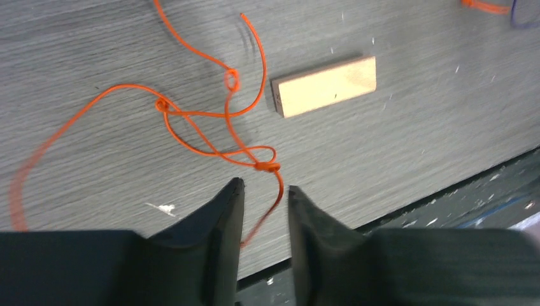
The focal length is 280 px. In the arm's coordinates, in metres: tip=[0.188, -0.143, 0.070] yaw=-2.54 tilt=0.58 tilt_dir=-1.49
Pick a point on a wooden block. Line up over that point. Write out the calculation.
Wooden block: at (312, 89)
Where the gripper would land: (239, 149)
Error right in the image ~ 0.048 m
Error up in the image ~ 0.043 m
Image right, in the arm's axes = (cos(yaw), sin(yaw)) = (cos(-2.54), sin(-2.54)) = (-0.824, -0.566)
Image up, in the arm's axes = (-sin(yaw), cos(yaw)) = (0.566, -0.824)
Move = error right * image right + error up * image up = 0.048 * (-0.824, -0.566) + 0.043 * (0.566, -0.824) = (-0.015, -0.063) m
Goal = tip + move = (0.188, -0.143) + (-0.015, -0.063) = (0.173, -0.206) m
Length of the move = sqrt((-0.015)**2 + (-0.063)**2) = 0.065 m
Lined up before moving (within 0.02 m)? 0.065 >= 0.02, so no
